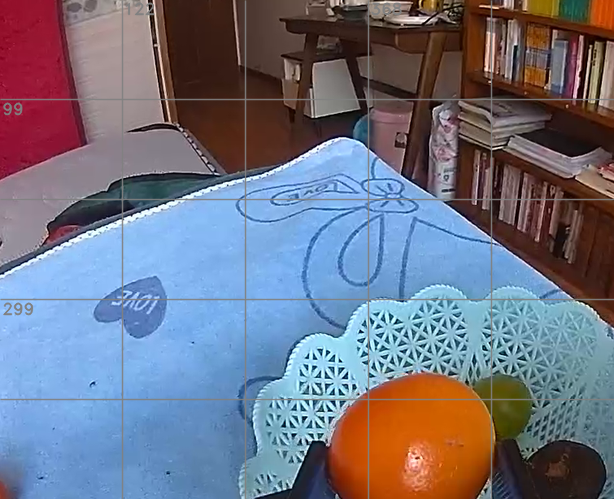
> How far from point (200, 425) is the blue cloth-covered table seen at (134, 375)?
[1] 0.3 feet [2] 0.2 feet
2
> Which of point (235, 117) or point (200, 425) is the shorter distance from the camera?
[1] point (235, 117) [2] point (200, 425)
2
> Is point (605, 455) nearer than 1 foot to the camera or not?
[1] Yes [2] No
1
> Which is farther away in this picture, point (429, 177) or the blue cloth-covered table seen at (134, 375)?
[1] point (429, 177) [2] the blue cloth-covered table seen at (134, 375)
1
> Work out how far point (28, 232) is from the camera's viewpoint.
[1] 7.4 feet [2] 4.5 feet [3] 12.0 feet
2
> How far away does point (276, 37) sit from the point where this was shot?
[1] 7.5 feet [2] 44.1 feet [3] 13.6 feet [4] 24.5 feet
3
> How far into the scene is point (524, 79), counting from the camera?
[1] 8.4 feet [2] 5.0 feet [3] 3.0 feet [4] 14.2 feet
2
